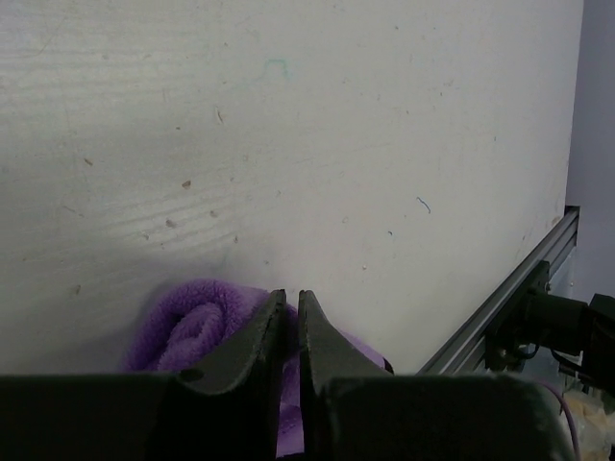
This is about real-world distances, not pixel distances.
Straight-line distance, the spot at pixel (256, 245) to the spot at pixel (271, 107): 0.060 m.
Depth comparison of the spot at pixel (178, 55) and the spot at pixel (352, 256): the farther is the spot at pixel (352, 256).
The spot at pixel (579, 101) has a depth from the camera of 0.581 m.
